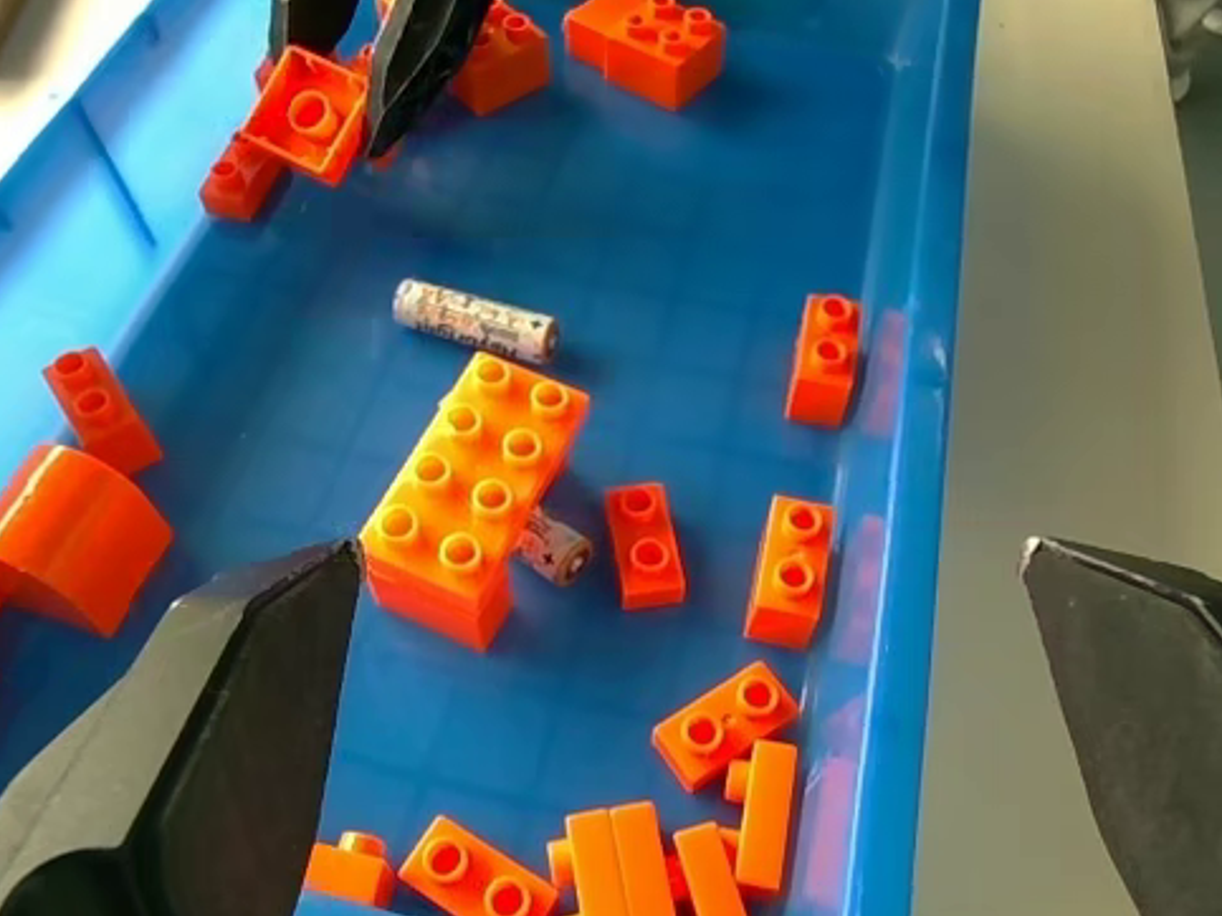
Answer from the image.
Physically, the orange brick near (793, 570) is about 0.033m in length.
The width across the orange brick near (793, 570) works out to 0.016m.
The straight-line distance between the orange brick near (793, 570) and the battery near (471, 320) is 0.111m.
